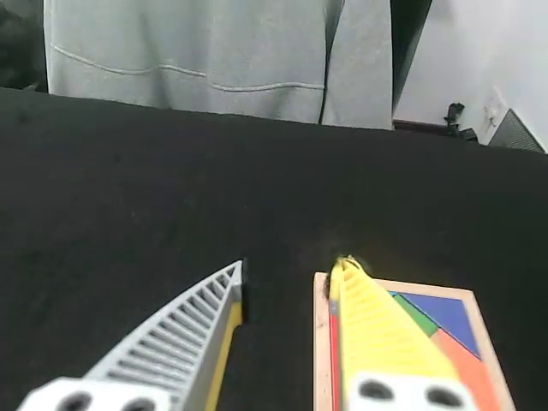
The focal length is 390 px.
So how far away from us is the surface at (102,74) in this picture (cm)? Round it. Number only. 66
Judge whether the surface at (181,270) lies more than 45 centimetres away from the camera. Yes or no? no
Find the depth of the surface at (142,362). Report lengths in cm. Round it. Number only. 8
